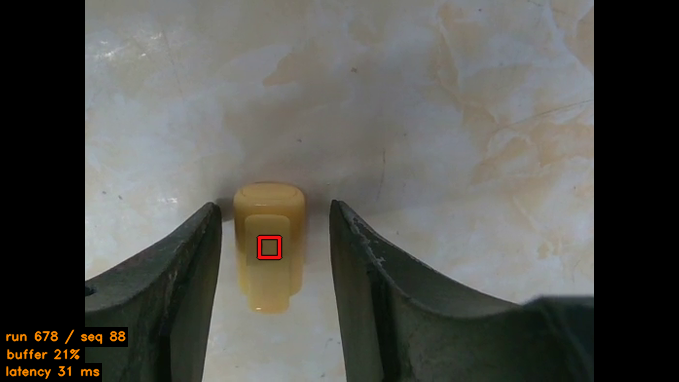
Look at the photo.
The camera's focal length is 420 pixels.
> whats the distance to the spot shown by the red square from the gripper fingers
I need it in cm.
1.6 cm.
